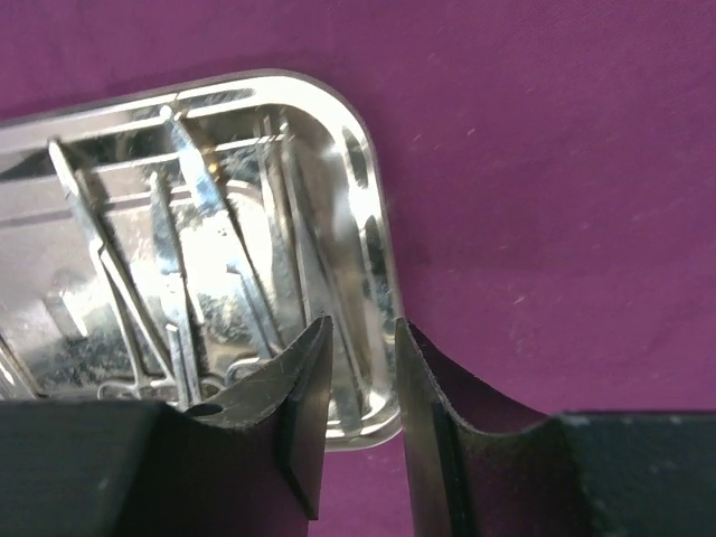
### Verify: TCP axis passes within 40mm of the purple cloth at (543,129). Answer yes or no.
no

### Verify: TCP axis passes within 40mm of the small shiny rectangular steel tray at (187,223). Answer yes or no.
no

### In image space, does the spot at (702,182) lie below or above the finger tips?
above

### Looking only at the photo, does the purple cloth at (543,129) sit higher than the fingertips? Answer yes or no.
yes

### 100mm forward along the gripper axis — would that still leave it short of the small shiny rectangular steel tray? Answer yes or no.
no

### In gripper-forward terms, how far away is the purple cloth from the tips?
50mm

